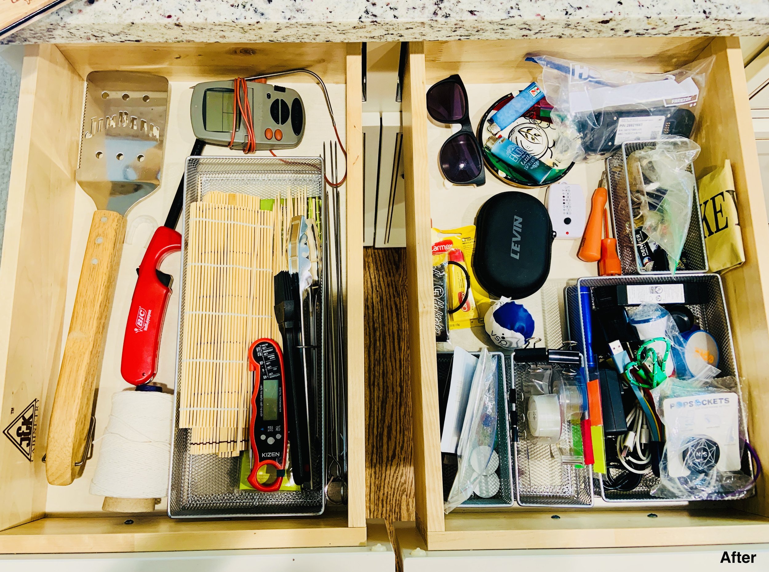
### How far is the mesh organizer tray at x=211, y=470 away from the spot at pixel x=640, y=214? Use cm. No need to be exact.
52 cm

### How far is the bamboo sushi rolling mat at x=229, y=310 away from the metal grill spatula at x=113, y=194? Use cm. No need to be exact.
19 cm

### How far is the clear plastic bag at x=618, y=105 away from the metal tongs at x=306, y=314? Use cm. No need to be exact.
41 cm

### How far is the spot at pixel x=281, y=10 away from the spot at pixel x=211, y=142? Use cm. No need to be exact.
18 cm

